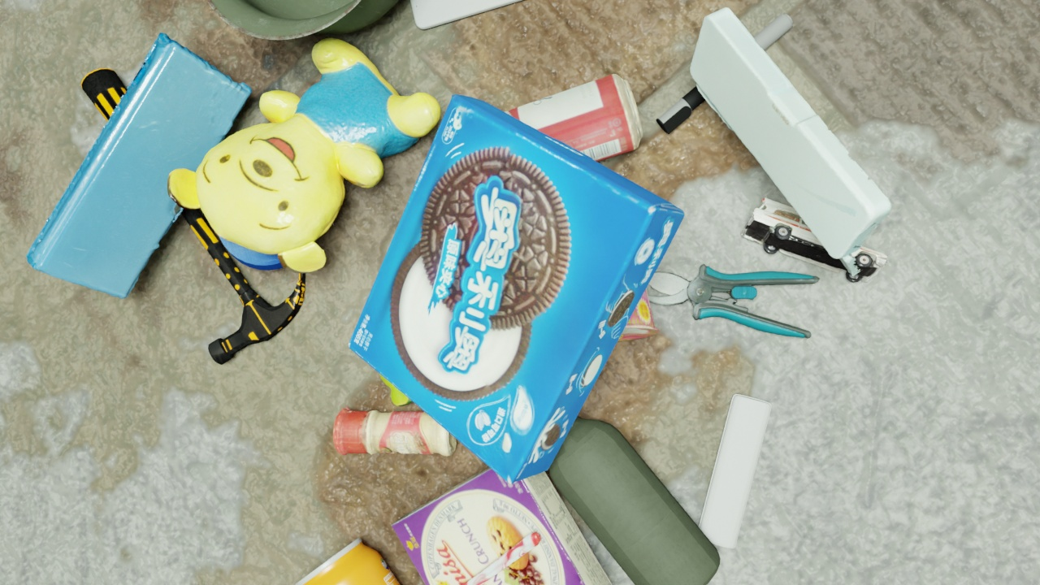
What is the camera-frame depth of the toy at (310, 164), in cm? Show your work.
Edge pixels: (372, 62), (226, 249)
Actual size across the view ≈ 21.1 cm
Size in pixels = √((372 − 226)² + (249 − 62)²) = 237 px
Focal length ≈ 750 px
Depth = focal length × actual size ÷ size in pixels = 750 × 21.1 ÷ 237 = 66.8 cm
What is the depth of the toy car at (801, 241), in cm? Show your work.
Edge pixels: (751, 214), (872, 275)
Actual size across the view ≈ 11.4 cm
Size in pixels = √((872 − 751)² + (275 − 214)²) = 136 px
Depth = focal length × actual size ÷ size in pixels = 750 × 11.4 ÷ 136 = 62.9 cm
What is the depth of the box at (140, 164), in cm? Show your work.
Edge pixels: (205, 60), (70, 282)
Actual size across the view ≈ 24.0 cm
Size in pixels = √((205 − 70)² + (282 − 60)²) = 260 px
Depth = focal length × actual size ÷ size in pixels = 750 × 24.0 ÷ 260 = 69.2 cm
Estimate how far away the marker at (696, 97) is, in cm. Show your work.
Edge pixels: (660, 128), (790, 17)
Actual size across the view ≈ 15.0 cm
Size in pixels = √((790 − 660)² + (128 − 17)²) = 171 px
Depth = focal length × actual size ÷ size in pixels = 750 × 15.0 ÷ 171 = 65.8 cm
